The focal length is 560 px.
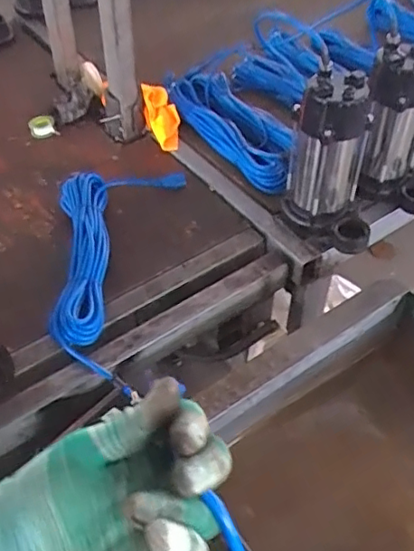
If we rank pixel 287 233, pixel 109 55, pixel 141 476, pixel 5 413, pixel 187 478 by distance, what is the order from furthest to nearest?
pixel 109 55 → pixel 287 233 → pixel 5 413 → pixel 141 476 → pixel 187 478

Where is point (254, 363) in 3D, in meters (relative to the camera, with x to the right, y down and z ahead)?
(0.063, 0.117, 0.743)

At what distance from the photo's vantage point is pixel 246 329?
89.8 centimetres

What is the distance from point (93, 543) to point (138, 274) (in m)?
0.571

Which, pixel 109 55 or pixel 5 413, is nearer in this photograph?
pixel 5 413

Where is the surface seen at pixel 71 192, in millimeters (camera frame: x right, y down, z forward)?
(-234, -144, 956)

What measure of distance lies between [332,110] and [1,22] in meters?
0.923

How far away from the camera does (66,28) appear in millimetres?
1228

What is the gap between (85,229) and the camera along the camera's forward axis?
876mm

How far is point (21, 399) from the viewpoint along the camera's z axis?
71.4cm

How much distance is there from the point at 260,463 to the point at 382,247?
4.169ft

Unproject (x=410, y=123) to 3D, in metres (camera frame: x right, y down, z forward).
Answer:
(0.312, -0.233, 0.855)

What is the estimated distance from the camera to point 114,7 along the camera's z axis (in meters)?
0.926

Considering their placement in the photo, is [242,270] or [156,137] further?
[156,137]

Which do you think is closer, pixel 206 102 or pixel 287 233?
pixel 287 233

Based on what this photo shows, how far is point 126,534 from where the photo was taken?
31.7cm

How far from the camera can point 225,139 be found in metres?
1.049

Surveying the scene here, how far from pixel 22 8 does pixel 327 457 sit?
1.215 m

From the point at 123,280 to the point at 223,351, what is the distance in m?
0.205

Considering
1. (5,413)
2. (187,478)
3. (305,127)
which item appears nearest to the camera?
(187,478)

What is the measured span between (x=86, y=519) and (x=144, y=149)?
2.737ft

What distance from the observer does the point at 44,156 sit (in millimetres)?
1070

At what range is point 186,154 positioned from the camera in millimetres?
1062
